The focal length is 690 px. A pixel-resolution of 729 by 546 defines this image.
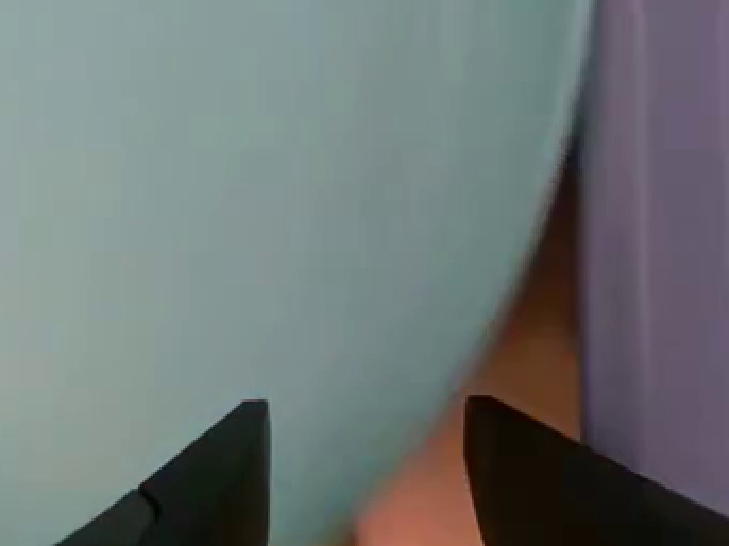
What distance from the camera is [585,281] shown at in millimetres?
103

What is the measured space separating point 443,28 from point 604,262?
0.05 m

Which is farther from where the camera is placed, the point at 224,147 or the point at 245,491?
the point at 224,147

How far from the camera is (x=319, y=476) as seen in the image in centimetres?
11.7

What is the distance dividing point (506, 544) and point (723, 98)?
0.246 ft

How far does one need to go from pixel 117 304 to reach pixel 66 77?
0.05 meters

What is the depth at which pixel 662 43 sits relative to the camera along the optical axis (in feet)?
0.36

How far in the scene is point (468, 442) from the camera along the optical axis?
10.4 centimetres

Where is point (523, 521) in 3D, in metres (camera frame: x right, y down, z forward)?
(0.019, 0.030, 0.084)

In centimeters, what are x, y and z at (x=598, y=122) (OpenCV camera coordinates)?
(3.2, -2.1, 9.9)

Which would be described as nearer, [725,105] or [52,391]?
[725,105]

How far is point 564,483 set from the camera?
0.08 m

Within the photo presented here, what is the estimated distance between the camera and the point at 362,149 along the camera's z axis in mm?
126

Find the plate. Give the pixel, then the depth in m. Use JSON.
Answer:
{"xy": [81, 188], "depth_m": 0.146}

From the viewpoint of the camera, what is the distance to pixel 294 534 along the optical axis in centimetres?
10.4

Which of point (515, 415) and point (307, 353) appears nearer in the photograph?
point (515, 415)

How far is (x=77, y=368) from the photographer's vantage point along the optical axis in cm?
14.3

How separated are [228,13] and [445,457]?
0.316 ft
